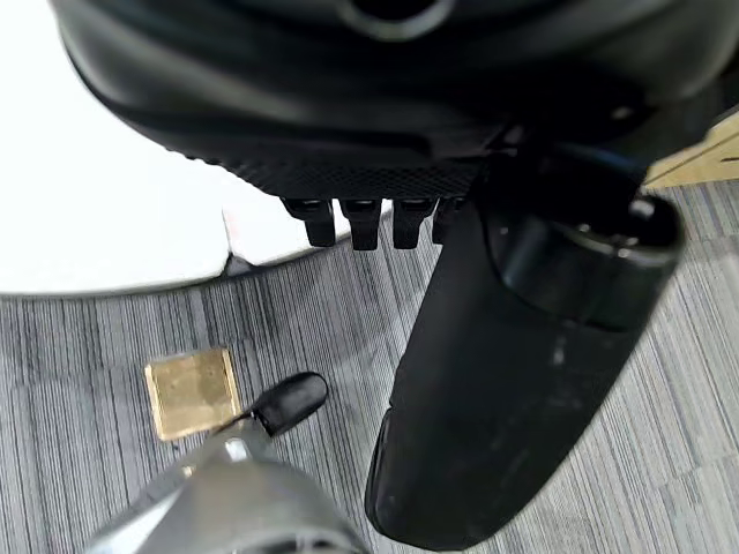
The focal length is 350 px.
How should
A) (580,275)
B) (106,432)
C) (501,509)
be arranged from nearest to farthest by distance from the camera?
(580,275) → (501,509) → (106,432)

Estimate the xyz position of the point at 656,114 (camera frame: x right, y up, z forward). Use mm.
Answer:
(40, 26, 51)

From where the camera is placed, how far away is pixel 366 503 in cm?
9.2

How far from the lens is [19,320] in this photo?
555mm

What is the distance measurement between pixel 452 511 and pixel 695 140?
8.2 centimetres

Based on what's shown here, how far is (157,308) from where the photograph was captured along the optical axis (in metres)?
0.598

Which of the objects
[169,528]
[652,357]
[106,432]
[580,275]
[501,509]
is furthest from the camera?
[652,357]

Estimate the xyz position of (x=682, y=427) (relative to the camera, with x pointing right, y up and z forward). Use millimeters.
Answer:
(675, -314, 800)

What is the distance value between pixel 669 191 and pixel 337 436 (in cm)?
108.6

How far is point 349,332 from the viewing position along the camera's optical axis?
0.653 m

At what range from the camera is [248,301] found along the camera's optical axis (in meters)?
0.624

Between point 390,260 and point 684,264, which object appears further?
point 684,264

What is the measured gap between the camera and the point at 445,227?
12.1 cm

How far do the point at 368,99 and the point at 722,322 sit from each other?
1257 millimetres

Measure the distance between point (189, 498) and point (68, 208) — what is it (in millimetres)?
206

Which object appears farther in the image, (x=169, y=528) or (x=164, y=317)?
(x=164, y=317)

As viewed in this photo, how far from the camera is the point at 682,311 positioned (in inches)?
34.93

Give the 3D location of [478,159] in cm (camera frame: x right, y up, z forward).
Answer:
(1.6, 2.4, 6.3)

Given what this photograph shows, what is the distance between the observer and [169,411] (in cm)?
57.5

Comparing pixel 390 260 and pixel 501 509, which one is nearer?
pixel 501 509

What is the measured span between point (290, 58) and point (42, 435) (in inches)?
30.07

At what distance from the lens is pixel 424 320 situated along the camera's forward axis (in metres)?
0.066

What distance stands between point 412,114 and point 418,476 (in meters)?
0.068
